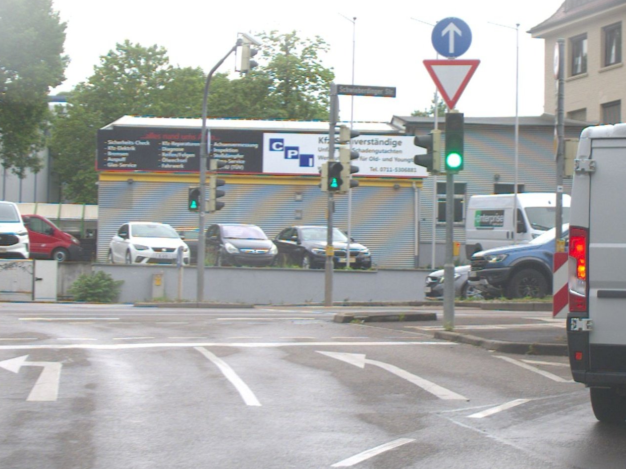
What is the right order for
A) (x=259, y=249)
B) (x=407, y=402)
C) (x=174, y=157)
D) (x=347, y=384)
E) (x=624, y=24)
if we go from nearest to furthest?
(x=407, y=402) < (x=347, y=384) < (x=259, y=249) < (x=174, y=157) < (x=624, y=24)

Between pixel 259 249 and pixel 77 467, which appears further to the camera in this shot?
pixel 259 249

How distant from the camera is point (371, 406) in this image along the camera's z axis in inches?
523

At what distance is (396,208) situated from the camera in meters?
64.4

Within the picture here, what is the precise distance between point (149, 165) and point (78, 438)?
5336 cm

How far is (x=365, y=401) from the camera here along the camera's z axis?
13.7 metres

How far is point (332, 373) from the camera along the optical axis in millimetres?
15839

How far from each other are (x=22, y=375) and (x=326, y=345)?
5.22 m

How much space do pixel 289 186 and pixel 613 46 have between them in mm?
15520

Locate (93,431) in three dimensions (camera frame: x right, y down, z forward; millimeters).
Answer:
(-1478, 1323, 11425)

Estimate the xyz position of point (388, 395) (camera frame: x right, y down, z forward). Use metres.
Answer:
(0.63, 1.33, 14.03)

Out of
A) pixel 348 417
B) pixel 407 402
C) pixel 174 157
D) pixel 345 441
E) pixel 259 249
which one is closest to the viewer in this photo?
pixel 345 441

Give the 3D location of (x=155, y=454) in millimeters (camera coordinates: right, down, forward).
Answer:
(-953, 1325, 10274)

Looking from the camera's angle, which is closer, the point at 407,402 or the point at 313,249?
the point at 407,402

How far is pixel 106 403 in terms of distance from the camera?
1294 cm

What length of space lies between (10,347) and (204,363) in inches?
117

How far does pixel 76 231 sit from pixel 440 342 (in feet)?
154

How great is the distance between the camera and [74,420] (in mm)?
11860

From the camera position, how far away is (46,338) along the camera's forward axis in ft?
66.9

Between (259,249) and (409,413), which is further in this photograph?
(259,249)

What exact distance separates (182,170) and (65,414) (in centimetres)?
5205

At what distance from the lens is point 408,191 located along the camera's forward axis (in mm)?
64513

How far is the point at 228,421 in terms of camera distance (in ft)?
39.5
